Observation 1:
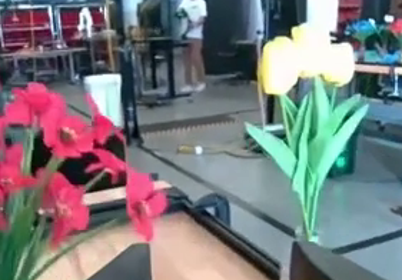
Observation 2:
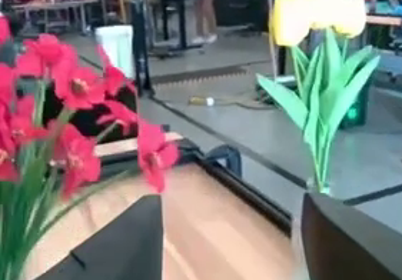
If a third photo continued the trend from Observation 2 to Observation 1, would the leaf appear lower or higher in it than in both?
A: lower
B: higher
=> A
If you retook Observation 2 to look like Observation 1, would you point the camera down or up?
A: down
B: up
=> B
